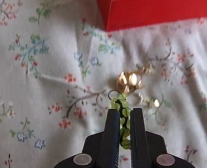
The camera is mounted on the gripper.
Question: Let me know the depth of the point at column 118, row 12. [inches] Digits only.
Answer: 8.8

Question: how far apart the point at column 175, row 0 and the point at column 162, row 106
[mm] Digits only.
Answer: 116

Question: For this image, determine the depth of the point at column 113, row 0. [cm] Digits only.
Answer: 20.4

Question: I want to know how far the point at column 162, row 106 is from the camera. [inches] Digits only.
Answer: 8.8

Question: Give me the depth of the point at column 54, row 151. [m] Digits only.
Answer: 0.198

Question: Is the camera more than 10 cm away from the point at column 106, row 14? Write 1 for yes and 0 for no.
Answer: 1

